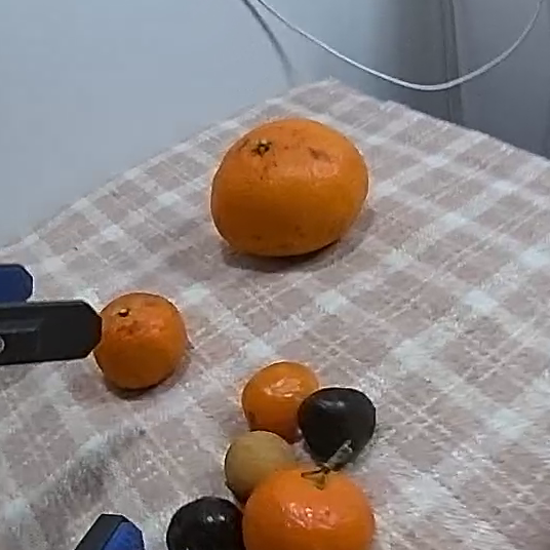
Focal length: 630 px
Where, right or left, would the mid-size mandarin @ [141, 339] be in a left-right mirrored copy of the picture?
right
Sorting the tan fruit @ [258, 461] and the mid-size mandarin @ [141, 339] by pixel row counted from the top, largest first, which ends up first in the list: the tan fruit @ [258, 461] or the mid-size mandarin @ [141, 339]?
the tan fruit
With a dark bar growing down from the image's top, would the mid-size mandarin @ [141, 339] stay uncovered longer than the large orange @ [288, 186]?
yes
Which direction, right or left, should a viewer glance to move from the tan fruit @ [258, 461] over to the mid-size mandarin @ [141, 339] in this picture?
left
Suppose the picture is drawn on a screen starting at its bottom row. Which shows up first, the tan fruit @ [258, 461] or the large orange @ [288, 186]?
the tan fruit
